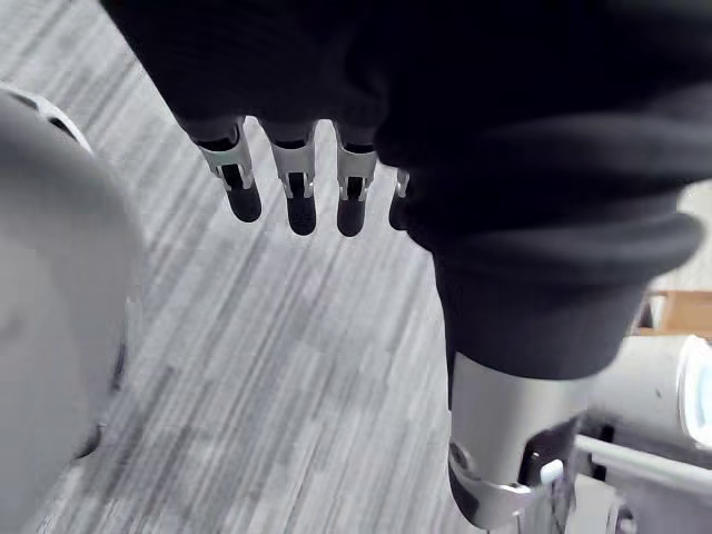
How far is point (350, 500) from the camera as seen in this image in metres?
0.818

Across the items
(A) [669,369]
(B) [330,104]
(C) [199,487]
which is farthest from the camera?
(A) [669,369]

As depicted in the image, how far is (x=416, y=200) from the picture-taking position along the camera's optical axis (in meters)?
0.063

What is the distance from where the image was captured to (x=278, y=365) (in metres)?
0.703

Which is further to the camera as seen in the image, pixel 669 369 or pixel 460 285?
pixel 669 369

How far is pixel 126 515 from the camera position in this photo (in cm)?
54.7

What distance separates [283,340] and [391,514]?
0.584 metres

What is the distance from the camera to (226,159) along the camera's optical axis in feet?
0.433

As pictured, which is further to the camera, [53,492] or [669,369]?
[669,369]

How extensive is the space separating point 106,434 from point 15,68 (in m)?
0.554

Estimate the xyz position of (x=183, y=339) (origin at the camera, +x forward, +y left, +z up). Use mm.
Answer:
(598, 322, -110)

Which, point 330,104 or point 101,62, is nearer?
point 330,104

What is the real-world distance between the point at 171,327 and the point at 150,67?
2.028ft

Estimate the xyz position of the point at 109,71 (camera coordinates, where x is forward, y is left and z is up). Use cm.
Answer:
(52.6, 40.0, 32.3)

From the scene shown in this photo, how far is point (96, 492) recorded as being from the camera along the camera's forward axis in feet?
1.716

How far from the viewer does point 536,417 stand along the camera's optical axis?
0.073 meters

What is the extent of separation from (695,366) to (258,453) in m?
1.450

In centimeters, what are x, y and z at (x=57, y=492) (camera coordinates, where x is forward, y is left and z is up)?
(49.5, 45.9, -32.1)

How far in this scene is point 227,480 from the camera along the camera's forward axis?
2.117 feet

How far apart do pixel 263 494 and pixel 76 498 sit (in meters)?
0.313

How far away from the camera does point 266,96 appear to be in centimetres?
6.5

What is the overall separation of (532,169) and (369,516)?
100.6cm

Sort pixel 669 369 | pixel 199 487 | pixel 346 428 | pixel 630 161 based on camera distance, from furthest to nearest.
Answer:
pixel 669 369
pixel 346 428
pixel 199 487
pixel 630 161
